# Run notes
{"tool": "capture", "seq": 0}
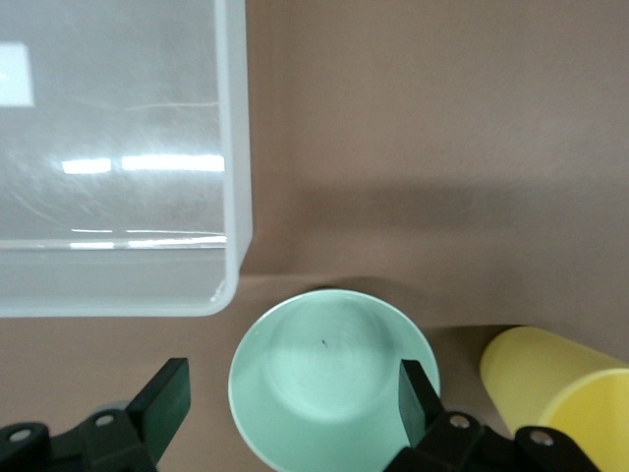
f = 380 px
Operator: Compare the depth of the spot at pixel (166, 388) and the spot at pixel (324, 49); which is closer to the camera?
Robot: Of the spot at pixel (166, 388) and the spot at pixel (324, 49), nearest the camera position is the spot at pixel (166, 388).
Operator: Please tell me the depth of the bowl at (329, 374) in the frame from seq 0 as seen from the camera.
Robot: The depth of the bowl at (329, 374) in the frame from seq 0 is 10.3 inches.
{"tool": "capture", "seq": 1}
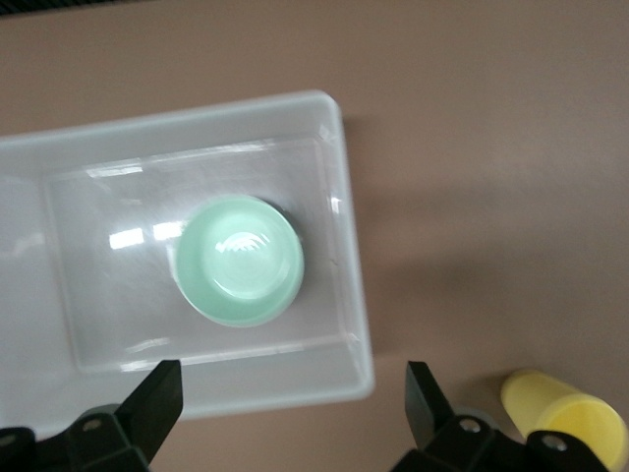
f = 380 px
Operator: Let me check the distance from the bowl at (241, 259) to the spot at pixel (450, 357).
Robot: The segment joining the bowl at (241, 259) and the spot at pixel (450, 357) has a length of 9.6 inches.
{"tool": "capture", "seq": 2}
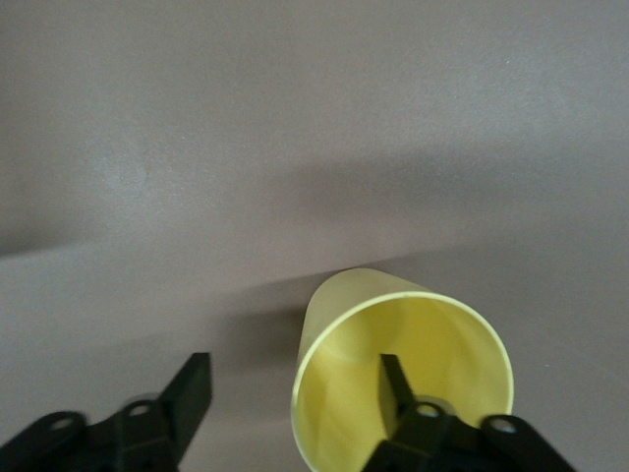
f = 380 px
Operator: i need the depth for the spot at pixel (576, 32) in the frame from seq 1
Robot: From the lens, the spot at pixel (576, 32) in the frame from seq 1 is about 15.0 inches away.
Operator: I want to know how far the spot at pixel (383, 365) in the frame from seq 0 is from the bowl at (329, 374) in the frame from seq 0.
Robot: The vector from the spot at pixel (383, 365) in the frame from seq 0 to the bowl at (329, 374) in the frame from seq 0 has a length of 1.4 inches.
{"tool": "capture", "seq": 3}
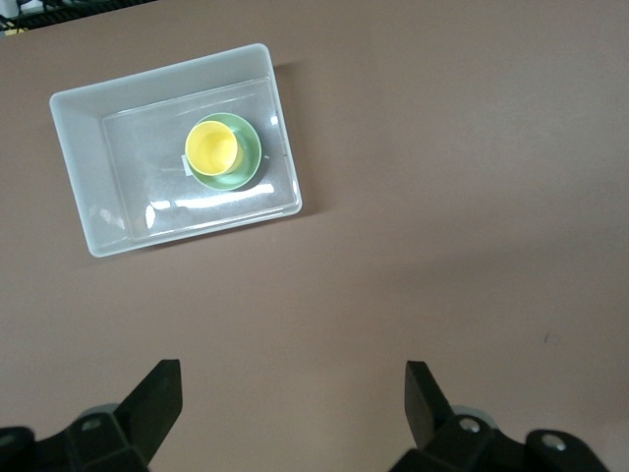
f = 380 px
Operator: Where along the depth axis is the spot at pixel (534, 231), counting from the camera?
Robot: The estimated depth of the spot at pixel (534, 231) from the camera is 24.9 inches.
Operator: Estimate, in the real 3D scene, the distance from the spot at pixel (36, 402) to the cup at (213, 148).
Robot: In the real scene, the spot at pixel (36, 402) and the cup at (213, 148) are separated by 22.2 inches, point to point.
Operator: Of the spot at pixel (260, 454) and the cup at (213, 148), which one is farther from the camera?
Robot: Of the cup at (213, 148) and the spot at pixel (260, 454), the one with the larger depth is the spot at pixel (260, 454).
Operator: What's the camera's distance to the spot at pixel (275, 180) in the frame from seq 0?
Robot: The camera sees the spot at pixel (275, 180) in the frame from seq 0 at a depth of 9.6 inches.
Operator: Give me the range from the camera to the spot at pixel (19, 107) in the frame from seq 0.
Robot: The estimated depth of the spot at pixel (19, 107) in the frame from seq 0 from the camera is 9.2 inches.
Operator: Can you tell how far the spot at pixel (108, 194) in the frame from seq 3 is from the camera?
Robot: In camera coordinates, the spot at pixel (108, 194) in the frame from seq 3 has a depth of 24.6 inches.
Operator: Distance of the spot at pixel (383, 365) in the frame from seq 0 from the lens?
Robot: The spot at pixel (383, 365) in the frame from seq 0 appears at a camera distance of 10.1 inches.
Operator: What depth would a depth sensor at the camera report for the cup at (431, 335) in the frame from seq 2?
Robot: Relative to the camera, the cup at (431, 335) in the frame from seq 2 sits at a depth of 7.1 inches.
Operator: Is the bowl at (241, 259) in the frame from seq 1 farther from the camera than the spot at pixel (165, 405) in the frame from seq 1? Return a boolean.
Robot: true
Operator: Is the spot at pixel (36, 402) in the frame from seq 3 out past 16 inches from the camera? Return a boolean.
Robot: true
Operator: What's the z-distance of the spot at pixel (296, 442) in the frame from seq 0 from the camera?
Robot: The camera sees the spot at pixel (296, 442) in the frame from seq 0 at a depth of 9.6 inches.
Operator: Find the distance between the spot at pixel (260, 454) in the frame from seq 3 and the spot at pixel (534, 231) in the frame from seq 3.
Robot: The actual distance between the spot at pixel (260, 454) in the frame from seq 3 and the spot at pixel (534, 231) in the frame from seq 3 is close to 24.3 inches.
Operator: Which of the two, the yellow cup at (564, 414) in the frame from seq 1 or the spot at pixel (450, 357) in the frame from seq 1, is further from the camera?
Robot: Checking the yellow cup at (564, 414) in the frame from seq 1 against the spot at pixel (450, 357) in the frame from seq 1, the farther from the camera turns out to be the spot at pixel (450, 357) in the frame from seq 1.
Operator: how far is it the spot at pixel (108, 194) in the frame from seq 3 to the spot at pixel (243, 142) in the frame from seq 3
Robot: The direct distance between the spot at pixel (108, 194) in the frame from seq 3 and the spot at pixel (243, 142) in the frame from seq 3 works out to 9.8 inches.
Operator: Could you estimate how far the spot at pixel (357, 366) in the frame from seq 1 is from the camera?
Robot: From where the picture was taken, the spot at pixel (357, 366) in the frame from seq 1 is about 13.5 inches away.
